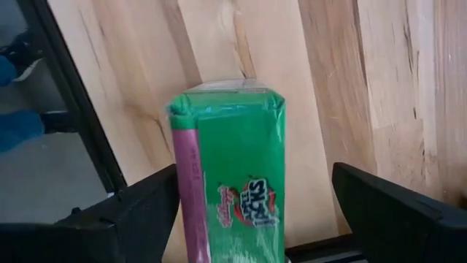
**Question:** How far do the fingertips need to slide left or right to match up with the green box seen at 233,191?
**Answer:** Left by 12 mm

